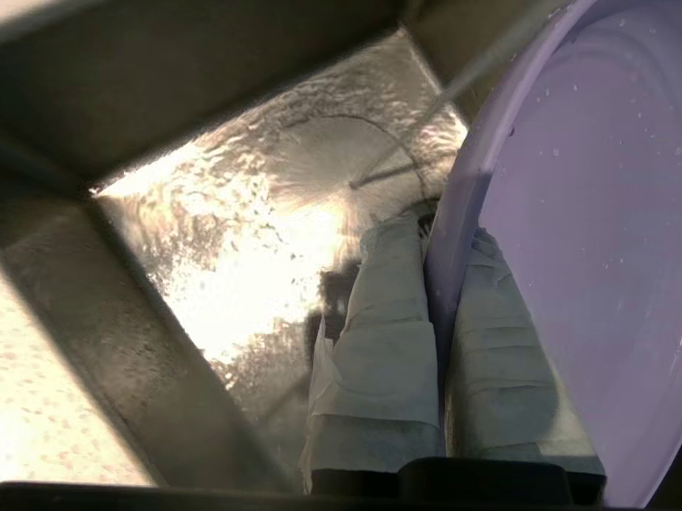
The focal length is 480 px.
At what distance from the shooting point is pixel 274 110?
0.51 metres

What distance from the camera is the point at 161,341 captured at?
16.42 inches

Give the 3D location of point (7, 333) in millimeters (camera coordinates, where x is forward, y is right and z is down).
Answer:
(248, -163, 38)

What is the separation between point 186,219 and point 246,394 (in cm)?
18.0

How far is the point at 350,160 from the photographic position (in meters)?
0.52

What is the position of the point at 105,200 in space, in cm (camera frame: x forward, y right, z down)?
(47.1, -22.1, -5.2)

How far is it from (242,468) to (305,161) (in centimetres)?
30.2

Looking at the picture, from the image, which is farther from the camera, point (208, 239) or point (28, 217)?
point (208, 239)

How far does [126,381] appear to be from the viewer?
0.29 meters

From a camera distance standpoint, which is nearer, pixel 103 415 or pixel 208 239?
pixel 103 415

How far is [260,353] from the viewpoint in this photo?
0.48 metres

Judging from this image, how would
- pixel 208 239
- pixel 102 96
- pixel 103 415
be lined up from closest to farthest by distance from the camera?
pixel 103 415
pixel 102 96
pixel 208 239

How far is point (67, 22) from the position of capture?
285 mm

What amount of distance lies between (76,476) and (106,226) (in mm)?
274

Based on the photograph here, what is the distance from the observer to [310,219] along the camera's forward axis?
507 mm

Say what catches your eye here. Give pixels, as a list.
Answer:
- plate (620, 213)

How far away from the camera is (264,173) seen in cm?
50.4
